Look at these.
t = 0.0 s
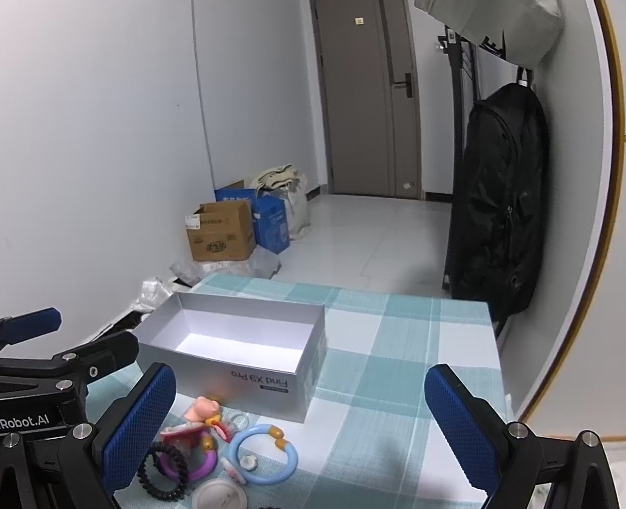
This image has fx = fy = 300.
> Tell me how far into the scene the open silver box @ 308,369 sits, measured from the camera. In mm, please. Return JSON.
{"value_mm": 234}
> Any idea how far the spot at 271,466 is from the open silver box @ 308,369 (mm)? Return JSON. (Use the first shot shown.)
{"value_mm": 88}
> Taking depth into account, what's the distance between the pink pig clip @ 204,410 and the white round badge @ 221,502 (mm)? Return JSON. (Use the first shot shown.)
{"value_mm": 86}
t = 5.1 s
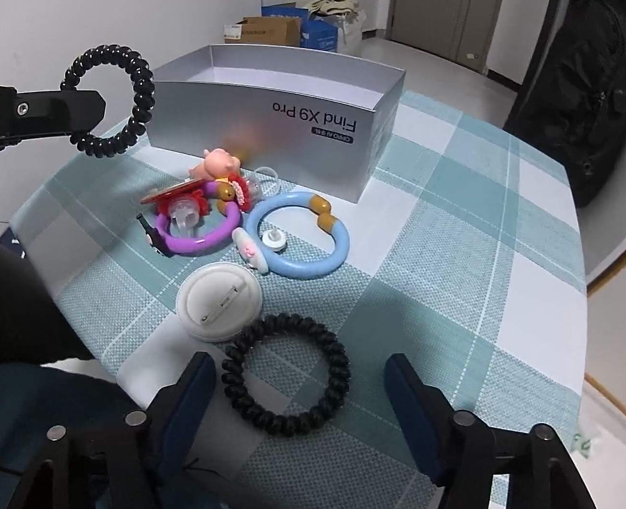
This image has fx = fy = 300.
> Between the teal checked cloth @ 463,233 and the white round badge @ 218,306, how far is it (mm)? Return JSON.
{"value_mm": 149}
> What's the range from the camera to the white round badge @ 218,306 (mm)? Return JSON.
{"value_mm": 133}
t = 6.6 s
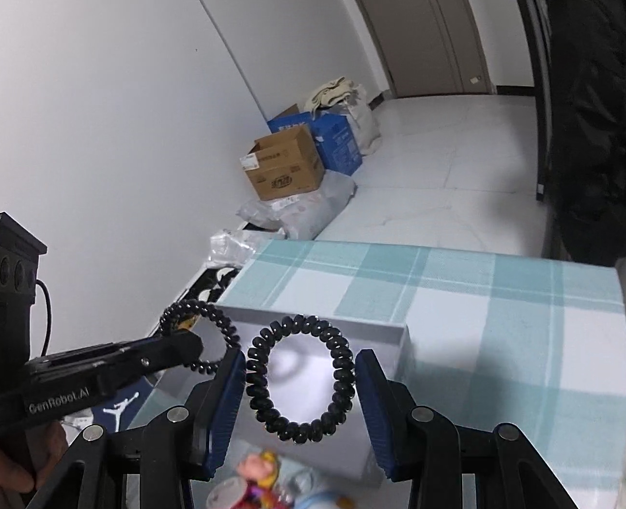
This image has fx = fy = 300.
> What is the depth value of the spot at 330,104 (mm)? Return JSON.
{"value_mm": 1289}
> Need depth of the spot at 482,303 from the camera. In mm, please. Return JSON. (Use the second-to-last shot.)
{"value_mm": 142}
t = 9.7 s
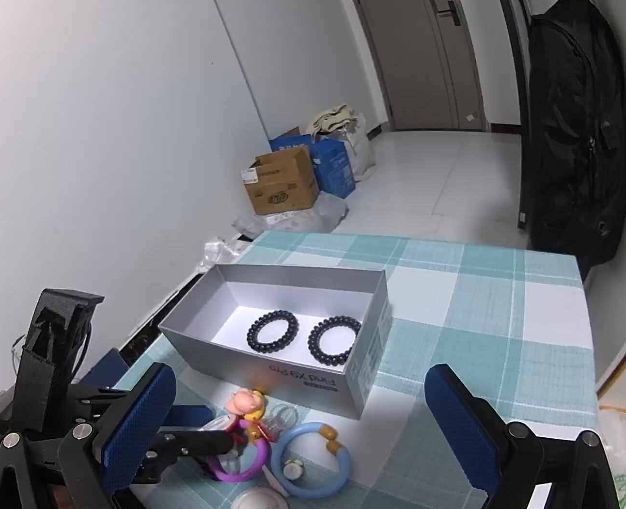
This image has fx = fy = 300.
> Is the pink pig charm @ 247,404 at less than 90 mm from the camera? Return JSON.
{"value": false}
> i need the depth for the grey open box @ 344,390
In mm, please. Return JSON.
{"value_mm": 168}
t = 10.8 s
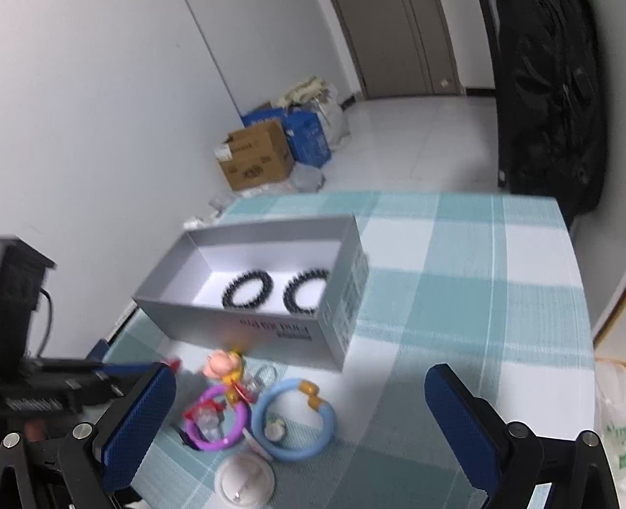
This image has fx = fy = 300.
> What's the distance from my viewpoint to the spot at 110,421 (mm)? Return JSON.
{"value_mm": 60}
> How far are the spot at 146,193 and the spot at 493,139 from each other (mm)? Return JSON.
{"value_mm": 1617}
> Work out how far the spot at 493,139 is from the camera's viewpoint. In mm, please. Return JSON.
{"value_mm": 1261}
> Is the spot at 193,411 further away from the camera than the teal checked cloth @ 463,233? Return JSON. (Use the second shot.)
{"value": false}
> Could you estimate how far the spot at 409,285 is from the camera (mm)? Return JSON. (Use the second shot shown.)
{"value_mm": 147}
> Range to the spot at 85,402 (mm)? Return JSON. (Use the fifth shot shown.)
{"value_mm": 113}
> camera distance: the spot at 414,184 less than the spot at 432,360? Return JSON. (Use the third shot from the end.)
{"value": false}
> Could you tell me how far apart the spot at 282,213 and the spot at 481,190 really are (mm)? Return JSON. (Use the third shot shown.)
{"value_mm": 768}
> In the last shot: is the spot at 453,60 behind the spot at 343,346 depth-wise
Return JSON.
{"value": true}
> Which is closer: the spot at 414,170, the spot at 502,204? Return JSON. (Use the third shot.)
{"value": "spot at 502,204"}
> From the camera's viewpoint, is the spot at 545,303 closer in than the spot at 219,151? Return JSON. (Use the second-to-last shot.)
{"value": true}
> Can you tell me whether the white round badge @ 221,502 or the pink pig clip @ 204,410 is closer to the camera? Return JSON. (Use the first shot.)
{"value": "white round badge"}
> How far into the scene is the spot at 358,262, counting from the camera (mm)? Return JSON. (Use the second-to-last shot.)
{"value_mm": 350}
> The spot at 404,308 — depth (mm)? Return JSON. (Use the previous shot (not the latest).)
{"value_mm": 270}
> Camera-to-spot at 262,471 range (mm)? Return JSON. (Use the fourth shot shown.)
{"value_mm": 167}
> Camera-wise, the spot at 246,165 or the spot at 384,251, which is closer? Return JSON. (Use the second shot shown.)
{"value": "spot at 384,251"}
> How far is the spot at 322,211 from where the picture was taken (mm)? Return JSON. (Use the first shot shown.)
{"value_mm": 2265}
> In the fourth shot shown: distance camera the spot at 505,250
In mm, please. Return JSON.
{"value_mm": 287}
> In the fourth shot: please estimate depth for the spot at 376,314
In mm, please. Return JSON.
{"value_mm": 208}
